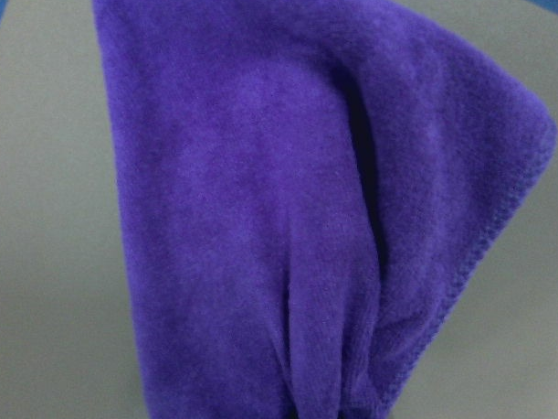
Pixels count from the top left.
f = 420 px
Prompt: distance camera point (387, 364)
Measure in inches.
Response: 5.4 in

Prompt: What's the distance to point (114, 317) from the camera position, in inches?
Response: 5.9 in

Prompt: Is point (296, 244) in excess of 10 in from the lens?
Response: no

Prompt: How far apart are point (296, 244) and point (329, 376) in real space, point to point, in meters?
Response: 0.042 m

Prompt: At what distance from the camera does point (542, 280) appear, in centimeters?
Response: 14.7 cm

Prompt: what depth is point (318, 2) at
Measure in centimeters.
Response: 12.5 cm

